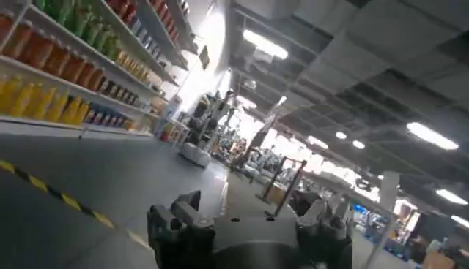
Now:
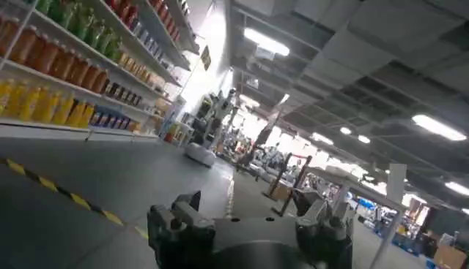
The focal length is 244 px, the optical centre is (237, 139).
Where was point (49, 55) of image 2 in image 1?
[44, 51]
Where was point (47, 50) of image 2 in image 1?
[42, 46]
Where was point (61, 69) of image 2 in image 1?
[56, 66]
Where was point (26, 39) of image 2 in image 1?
[20, 34]
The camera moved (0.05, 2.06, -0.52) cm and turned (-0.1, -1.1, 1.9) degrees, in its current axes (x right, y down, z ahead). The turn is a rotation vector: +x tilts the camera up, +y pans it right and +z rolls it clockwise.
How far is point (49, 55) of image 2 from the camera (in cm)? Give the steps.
Same point in image 1: (44, 51)
Lens distortion: small
With the camera's turn undone = (44, 51) rotated by (0.1, 1.1, -1.9) degrees = (49, 58)
Shift in y = 58 - 55 = 3 px, too small to triangulate
Depth ~ 148.8 cm
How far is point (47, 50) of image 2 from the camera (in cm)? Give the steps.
Same point in image 1: (42, 46)
Lens distortion: small
With the camera's turn undone = (42, 46) rotated by (0.1, 1.1, -1.9) degrees = (47, 53)
Shift in y = 53 - 50 = 3 px, too small to triangulate
Depth ~ 147.2 cm
